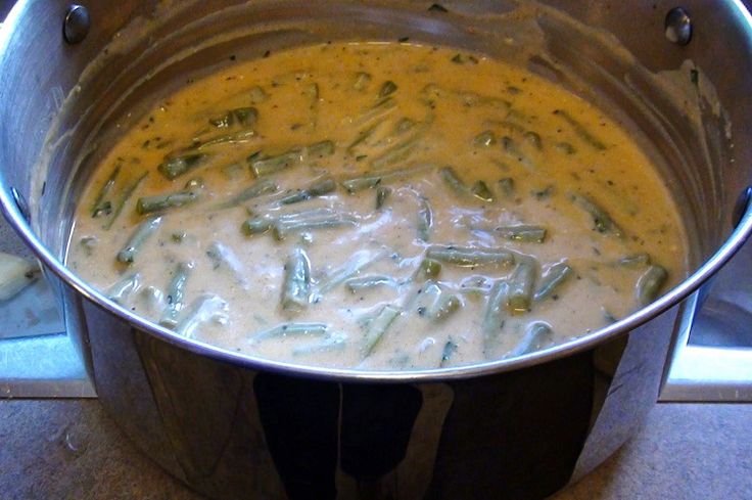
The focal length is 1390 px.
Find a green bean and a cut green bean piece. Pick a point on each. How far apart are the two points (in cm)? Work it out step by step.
Green bean: pixel (379, 178), depth ≈ 56.5 cm
Cut green bean piece: pixel (470, 256), depth ≈ 52.7 cm
Offset in the image plane ≈ 4.7 cm
Depth offset = 56.5 - 52.7 = 3.8 cm
Straight-line distance = √(offset in the image plane² + depth offset²) = √(4.7² + 3.8²) = 6.0 cm
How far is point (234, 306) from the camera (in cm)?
51.0
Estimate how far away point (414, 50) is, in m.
0.655
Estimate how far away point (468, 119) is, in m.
0.602
